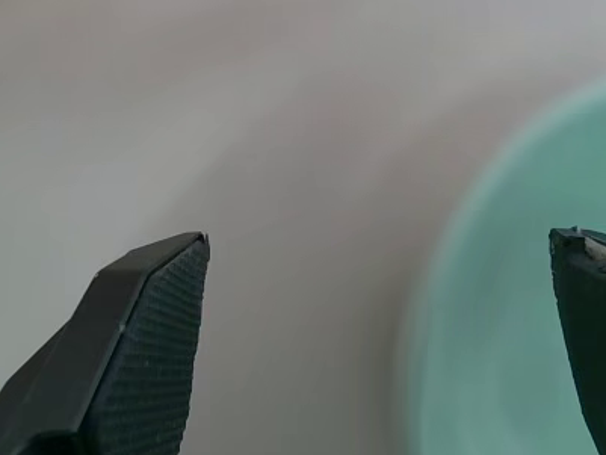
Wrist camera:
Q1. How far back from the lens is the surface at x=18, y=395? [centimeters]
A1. 6.3

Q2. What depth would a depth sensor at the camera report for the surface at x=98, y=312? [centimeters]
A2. 7.2

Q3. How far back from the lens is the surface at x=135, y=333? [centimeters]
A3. 7.0

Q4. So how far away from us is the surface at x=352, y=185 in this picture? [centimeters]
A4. 16.4

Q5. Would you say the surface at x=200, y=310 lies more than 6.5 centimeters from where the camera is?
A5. yep

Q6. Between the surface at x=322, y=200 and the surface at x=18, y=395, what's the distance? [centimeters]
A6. 10.7

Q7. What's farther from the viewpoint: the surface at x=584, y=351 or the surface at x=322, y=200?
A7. surface at x=322, y=200

